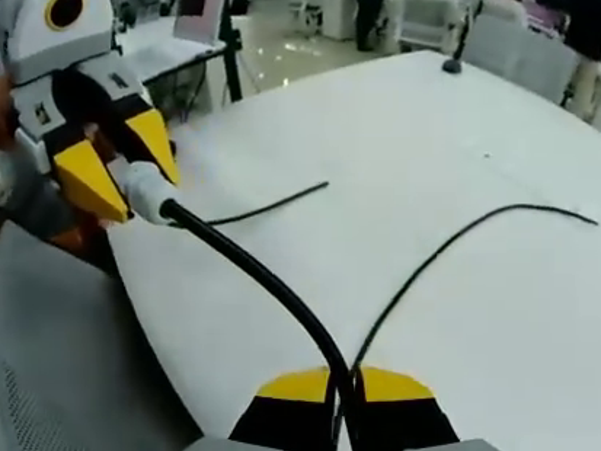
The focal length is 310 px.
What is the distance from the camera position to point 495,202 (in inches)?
15.97

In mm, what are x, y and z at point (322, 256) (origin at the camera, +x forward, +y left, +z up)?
(364, -26, -37)

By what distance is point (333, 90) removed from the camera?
0.702 m

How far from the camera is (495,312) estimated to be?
28.8 centimetres

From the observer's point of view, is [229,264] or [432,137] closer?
[229,264]

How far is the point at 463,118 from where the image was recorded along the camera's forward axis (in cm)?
59.6

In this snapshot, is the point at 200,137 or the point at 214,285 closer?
the point at 214,285

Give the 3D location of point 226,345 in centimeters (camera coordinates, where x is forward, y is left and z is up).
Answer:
(29.3, 7.8, -12.3)

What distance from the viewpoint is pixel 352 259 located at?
357 mm

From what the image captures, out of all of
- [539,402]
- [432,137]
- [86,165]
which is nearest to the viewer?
[86,165]

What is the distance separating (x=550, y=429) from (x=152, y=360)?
435mm

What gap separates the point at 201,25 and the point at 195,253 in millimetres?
531

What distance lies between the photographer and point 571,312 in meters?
0.264

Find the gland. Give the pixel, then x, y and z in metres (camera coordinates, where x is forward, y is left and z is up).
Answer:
(147,200), at (0.123, 0.068, 0.011)

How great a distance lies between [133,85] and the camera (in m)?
0.164

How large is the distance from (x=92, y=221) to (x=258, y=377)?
0.363 metres

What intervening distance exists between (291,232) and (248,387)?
0.660ft

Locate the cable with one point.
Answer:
[345, 394]

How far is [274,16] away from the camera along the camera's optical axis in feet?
14.624
